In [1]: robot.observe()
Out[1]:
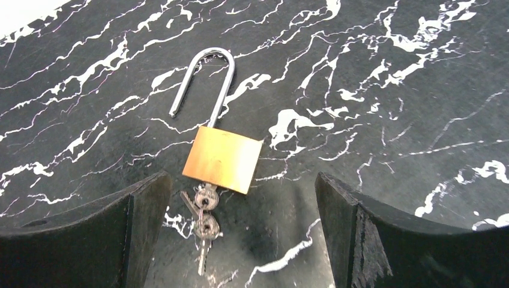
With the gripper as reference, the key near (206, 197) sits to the left.
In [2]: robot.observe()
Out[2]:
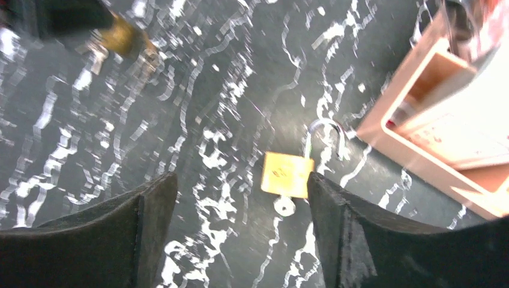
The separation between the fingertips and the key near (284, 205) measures 5.2 in.
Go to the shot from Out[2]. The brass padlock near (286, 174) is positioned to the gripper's right.
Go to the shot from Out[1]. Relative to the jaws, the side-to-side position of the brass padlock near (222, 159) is 0.7 in left.
